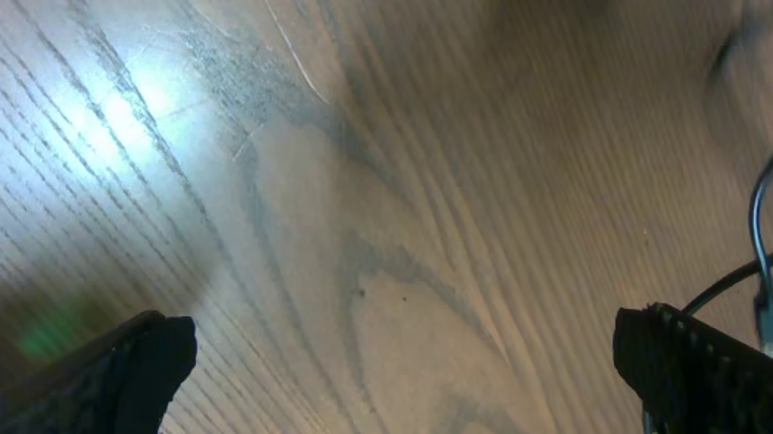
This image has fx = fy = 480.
Query: Measure the gap from the fingertips to the small plug seen at [772, 311]. In millimetres, please.
Result: 293mm
